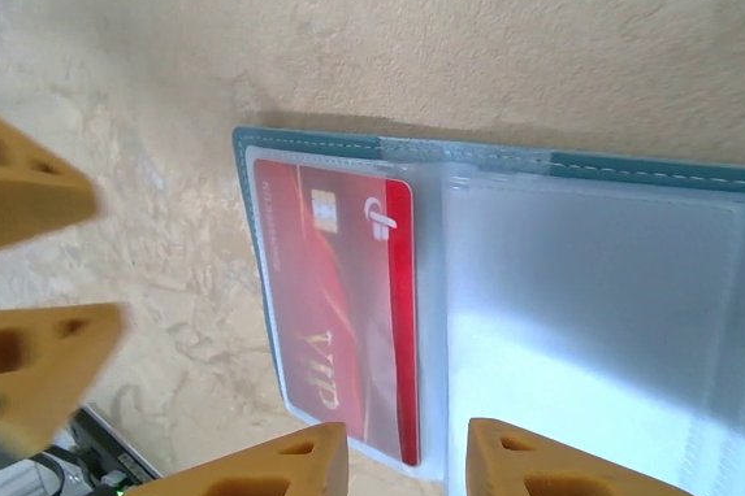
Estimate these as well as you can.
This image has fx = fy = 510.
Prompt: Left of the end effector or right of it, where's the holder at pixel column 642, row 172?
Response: right

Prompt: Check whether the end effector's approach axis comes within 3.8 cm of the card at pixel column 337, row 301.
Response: yes

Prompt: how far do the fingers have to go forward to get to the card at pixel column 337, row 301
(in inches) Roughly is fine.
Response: about 2 in

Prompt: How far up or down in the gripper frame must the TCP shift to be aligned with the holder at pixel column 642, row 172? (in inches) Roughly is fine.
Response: up: 2 in

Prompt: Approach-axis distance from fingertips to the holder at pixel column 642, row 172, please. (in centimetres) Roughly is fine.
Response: about 2 cm

